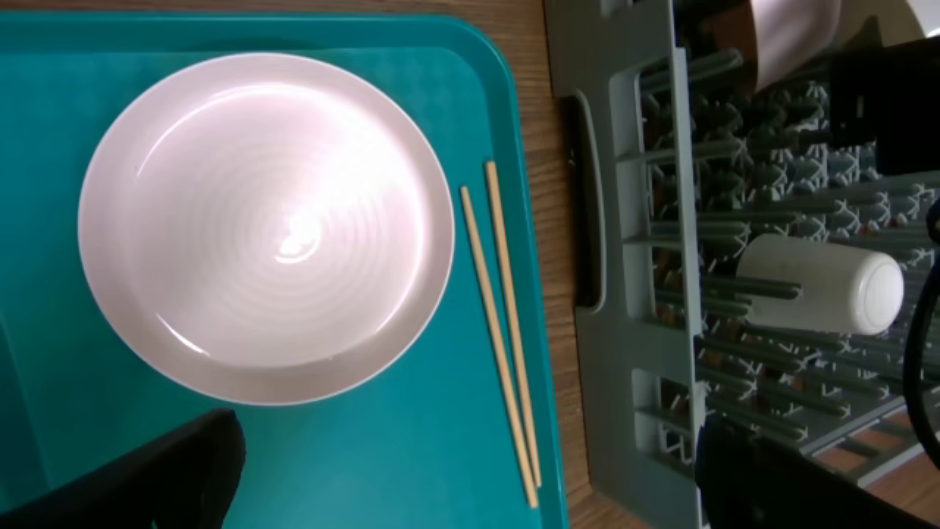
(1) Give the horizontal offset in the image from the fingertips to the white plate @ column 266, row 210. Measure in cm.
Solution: left 11.1 cm
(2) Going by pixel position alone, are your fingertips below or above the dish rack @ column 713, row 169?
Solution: below
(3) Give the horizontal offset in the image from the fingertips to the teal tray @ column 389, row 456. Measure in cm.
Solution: left 5.2 cm
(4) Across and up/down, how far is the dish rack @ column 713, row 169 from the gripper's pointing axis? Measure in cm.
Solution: right 19.8 cm, then down 2.8 cm
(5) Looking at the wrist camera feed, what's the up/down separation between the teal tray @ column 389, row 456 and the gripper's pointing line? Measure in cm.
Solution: down 17.2 cm
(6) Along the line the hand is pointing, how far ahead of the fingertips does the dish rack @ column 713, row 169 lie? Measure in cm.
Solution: 31.4 cm
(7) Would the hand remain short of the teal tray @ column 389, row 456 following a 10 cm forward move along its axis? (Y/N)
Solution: Y
